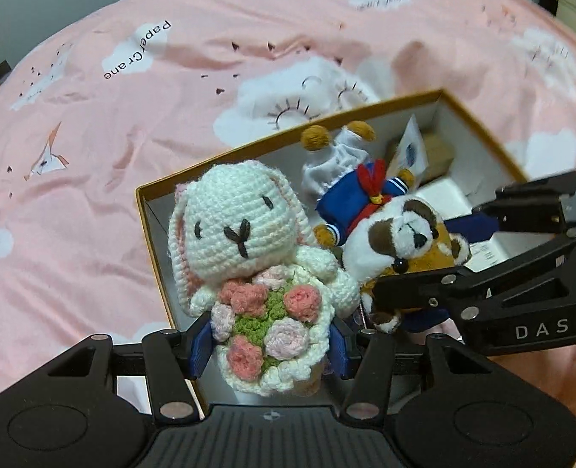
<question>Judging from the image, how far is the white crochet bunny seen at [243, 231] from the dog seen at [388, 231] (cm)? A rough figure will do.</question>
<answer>about 7 cm</answer>
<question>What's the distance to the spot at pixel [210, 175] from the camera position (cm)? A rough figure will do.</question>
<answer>about 14 cm</answer>
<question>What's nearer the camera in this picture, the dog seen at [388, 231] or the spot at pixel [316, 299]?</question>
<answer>the spot at pixel [316, 299]</answer>
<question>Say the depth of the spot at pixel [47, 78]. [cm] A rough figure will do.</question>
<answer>about 54 cm</answer>
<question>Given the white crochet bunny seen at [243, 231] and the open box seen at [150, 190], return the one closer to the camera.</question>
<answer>the white crochet bunny</answer>
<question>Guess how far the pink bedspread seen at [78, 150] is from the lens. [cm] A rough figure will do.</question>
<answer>about 37 cm</answer>
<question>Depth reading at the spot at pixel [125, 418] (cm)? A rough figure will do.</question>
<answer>about 5 cm</answer>
